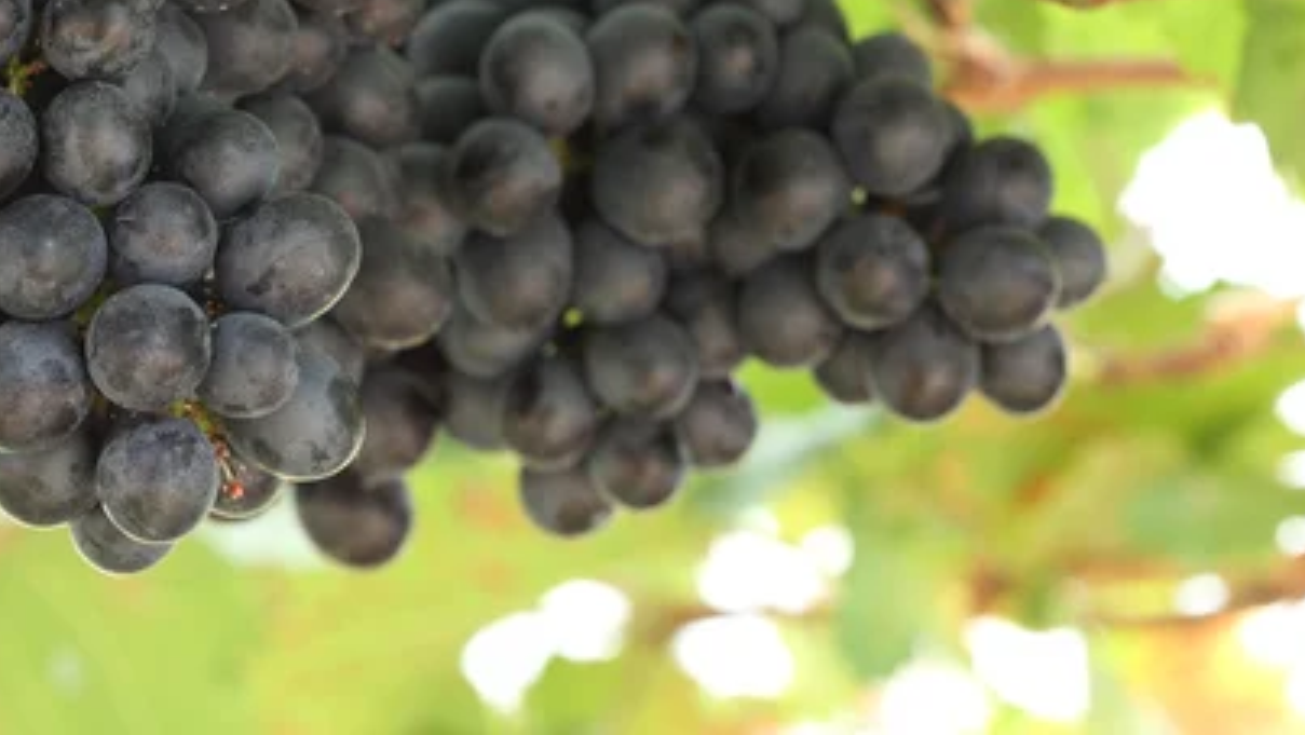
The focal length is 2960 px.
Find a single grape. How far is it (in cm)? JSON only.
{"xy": [289, 257], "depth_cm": 39.2}
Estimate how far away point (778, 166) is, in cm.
51.4
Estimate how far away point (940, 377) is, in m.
0.517
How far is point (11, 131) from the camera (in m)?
0.385
